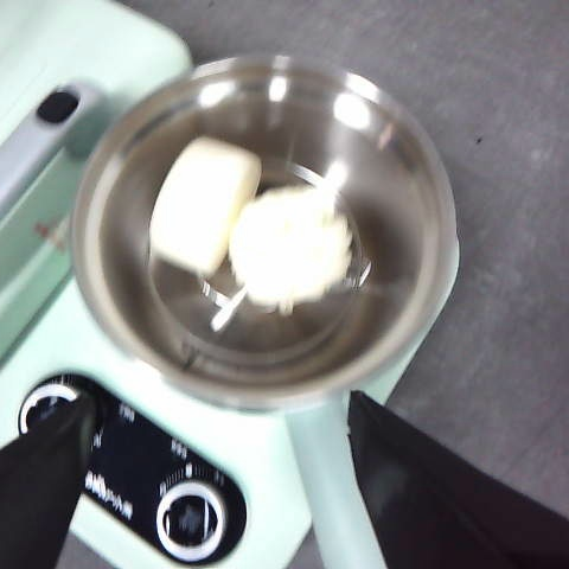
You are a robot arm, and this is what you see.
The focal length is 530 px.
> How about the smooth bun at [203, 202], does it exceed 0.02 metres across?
yes
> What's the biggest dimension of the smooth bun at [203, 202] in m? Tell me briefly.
0.061 metres or so.
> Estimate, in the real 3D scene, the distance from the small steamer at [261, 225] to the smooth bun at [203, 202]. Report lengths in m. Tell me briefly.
Close to 0.028 metres.
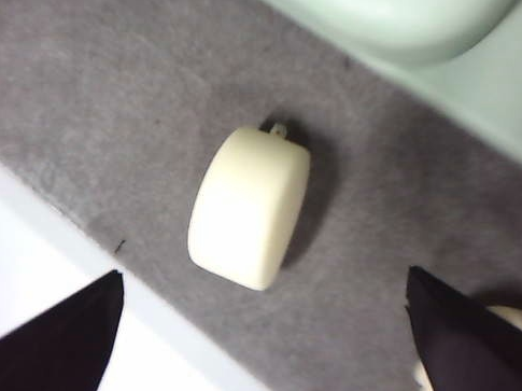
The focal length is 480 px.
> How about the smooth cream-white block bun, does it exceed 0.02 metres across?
yes
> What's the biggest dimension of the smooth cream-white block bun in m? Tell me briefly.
0.070 metres or so.
